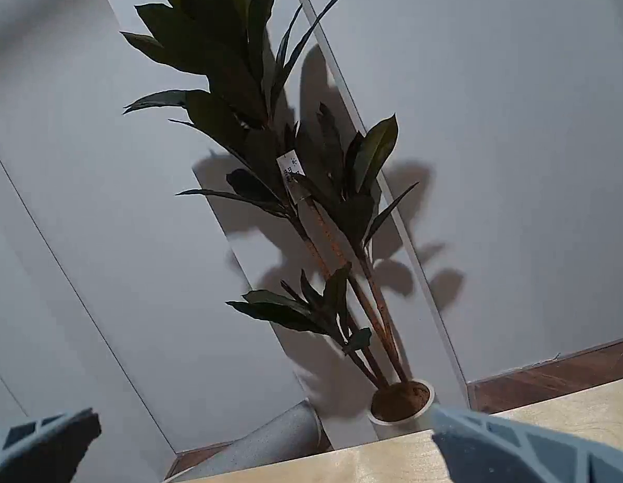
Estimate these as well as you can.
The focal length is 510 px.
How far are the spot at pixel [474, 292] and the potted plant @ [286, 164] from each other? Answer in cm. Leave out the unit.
82.4
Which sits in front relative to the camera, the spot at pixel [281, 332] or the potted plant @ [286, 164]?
potted plant @ [286, 164]
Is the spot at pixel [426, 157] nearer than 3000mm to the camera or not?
yes
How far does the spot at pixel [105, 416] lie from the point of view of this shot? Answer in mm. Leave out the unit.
1919
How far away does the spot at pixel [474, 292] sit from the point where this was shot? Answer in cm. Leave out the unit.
170.9
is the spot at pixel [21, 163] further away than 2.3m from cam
no
